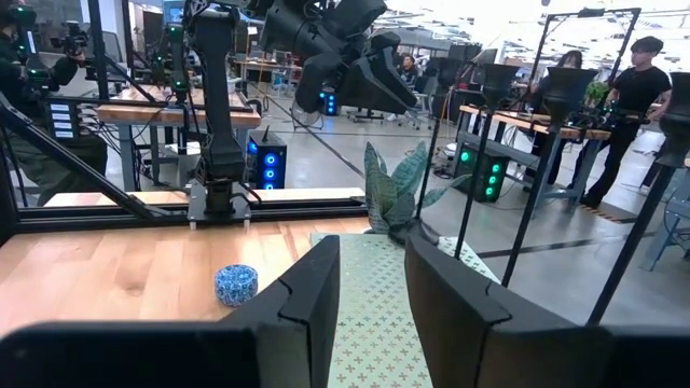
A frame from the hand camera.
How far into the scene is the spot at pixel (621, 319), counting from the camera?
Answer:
196.5 centimetres
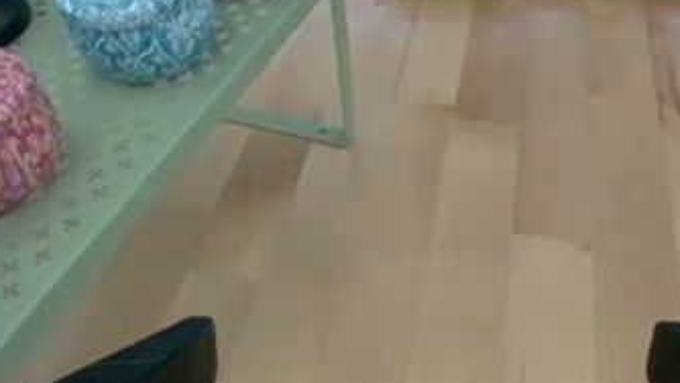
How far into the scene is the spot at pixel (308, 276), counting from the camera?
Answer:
38.7 centimetres
